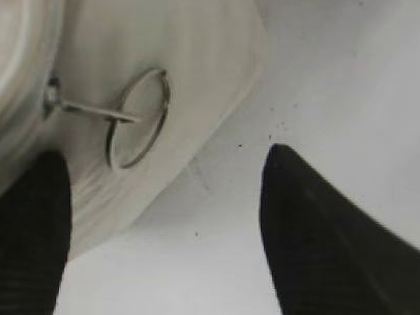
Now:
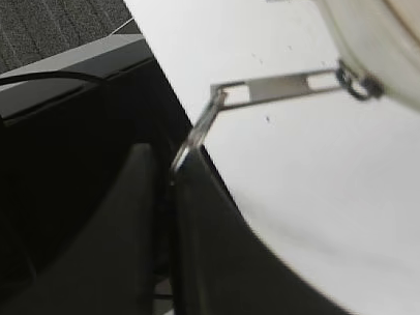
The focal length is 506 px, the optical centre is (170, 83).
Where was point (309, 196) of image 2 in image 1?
out of view
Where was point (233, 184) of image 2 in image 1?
out of view
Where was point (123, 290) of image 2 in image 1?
on the gripper
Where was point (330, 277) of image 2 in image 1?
out of view
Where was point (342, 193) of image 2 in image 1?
out of view
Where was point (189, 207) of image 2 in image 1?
on the gripper
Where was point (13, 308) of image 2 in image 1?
on the gripper
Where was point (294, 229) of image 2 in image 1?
out of view
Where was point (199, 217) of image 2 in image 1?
on the gripper
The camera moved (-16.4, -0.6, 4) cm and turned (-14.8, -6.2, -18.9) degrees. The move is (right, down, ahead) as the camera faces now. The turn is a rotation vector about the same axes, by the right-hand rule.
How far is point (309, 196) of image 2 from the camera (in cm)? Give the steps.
Same point in image 1: out of view, so can't triangulate
Depth ≈ 23.0 cm
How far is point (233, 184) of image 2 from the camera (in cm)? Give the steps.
Same point in image 1: out of view, so can't triangulate
Depth ≈ 24.8 cm
